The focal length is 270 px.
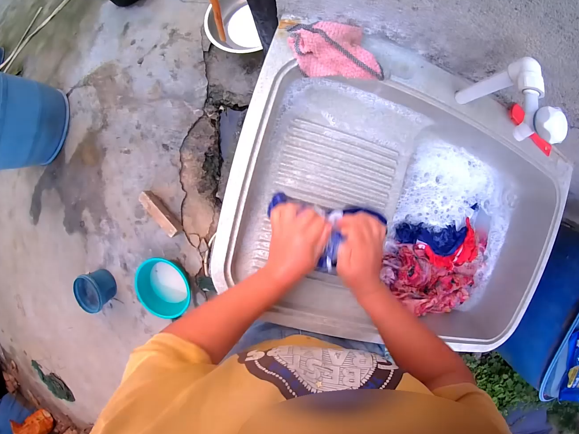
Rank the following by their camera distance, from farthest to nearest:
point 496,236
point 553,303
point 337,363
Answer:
point 496,236, point 553,303, point 337,363

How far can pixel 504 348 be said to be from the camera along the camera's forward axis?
597 mm

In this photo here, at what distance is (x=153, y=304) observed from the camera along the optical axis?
50.11 inches

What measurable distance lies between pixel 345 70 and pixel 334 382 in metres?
0.450

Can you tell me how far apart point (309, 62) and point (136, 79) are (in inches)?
51.37

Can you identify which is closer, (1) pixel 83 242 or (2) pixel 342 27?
(2) pixel 342 27

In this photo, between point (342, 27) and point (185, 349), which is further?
point (342, 27)

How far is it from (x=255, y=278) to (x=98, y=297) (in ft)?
4.196

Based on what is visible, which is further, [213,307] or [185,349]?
[213,307]

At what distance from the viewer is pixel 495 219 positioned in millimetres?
614

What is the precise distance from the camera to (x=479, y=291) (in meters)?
0.645

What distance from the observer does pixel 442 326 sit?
645 millimetres

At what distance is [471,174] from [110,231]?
5.690 ft

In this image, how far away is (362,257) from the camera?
0.431 metres

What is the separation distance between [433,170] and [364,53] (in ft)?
1.202

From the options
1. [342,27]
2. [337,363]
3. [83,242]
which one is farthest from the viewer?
[83,242]

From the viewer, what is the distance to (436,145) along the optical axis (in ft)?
1.937

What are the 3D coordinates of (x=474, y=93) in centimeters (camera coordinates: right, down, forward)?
(31.3, -21.5, 35.1)

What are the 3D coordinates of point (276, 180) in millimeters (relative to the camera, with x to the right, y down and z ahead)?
(-25, -67, 505)

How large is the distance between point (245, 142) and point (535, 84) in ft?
1.443

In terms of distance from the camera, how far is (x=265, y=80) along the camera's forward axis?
41.2 centimetres

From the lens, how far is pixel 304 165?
1.656 feet

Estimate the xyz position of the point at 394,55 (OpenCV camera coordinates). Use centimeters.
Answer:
(18.4, -29.2, 40.0)
